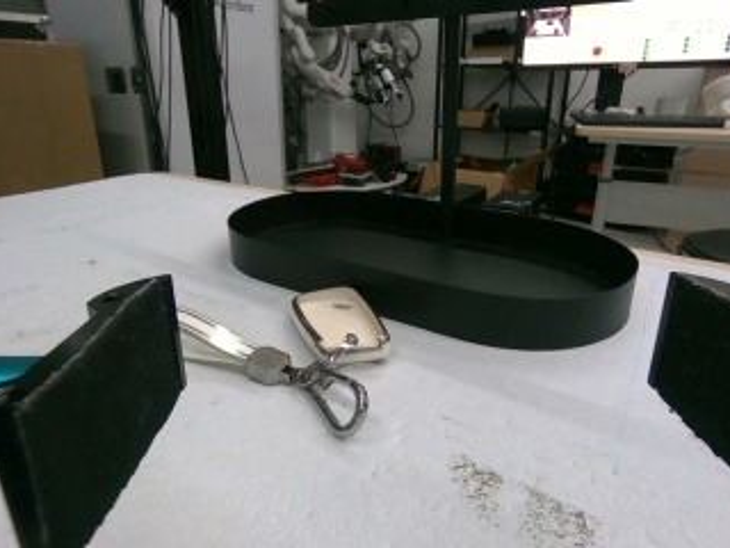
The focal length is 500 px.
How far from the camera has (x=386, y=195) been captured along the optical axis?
44.3 cm

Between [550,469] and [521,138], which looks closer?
[550,469]

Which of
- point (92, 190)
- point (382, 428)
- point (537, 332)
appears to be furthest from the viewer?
point (92, 190)

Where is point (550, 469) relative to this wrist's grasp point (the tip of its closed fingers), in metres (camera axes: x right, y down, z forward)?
(0.058, 0.063, 0.064)

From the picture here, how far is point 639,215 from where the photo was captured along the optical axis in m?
1.708

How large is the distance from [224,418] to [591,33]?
66.65 inches

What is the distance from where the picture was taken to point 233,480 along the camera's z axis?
0.567 ft

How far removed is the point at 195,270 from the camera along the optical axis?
0.357 meters

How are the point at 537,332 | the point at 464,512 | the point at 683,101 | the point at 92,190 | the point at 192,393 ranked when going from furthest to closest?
the point at 683,101 → the point at 92,190 → the point at 537,332 → the point at 192,393 → the point at 464,512

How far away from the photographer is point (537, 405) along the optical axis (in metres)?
0.210

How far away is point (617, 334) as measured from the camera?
26.6 centimetres

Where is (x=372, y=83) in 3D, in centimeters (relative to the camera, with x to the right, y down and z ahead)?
(4.9, -117.4, 304.9)

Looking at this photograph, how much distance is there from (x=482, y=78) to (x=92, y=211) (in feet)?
10.003

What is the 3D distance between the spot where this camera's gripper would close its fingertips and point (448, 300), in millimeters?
152

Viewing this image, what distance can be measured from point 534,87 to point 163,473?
3269mm

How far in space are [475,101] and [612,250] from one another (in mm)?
3134

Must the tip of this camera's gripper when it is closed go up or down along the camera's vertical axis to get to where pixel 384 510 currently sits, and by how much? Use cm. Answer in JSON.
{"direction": "down", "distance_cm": 7.0}

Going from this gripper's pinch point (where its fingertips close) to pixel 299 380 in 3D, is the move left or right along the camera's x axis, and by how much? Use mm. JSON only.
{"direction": "left", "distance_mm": 37}

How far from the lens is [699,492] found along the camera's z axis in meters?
0.166

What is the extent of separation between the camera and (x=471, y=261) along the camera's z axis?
1.208 feet

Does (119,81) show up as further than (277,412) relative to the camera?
Yes

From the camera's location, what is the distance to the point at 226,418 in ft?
0.667

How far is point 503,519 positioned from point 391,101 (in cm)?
341.1

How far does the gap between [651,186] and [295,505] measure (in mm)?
1834

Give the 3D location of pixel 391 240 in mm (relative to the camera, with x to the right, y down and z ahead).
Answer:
(22, -28, 416)

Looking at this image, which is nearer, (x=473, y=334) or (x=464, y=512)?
(x=464, y=512)

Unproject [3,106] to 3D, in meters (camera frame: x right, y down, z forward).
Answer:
(-1.236, -0.574, 1.673)
